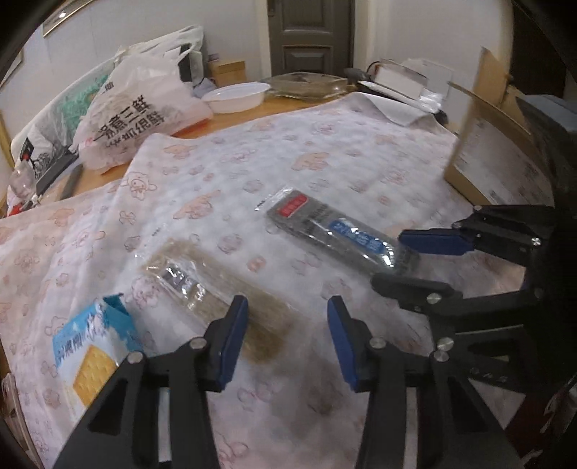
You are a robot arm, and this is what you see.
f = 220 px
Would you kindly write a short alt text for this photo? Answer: A robot gripper's dark fingers reach over a covered table with several wrapped items, and a cardboard box stands to the right.
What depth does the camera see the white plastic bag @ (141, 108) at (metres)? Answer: roughly 0.216m
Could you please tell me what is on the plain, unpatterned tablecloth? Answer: The tablecloth is actually patterned with flowers, and several packaged items are lying on it.
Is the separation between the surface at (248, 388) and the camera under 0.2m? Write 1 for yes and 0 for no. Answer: 1
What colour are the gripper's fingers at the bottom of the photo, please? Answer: Black or very dark grey
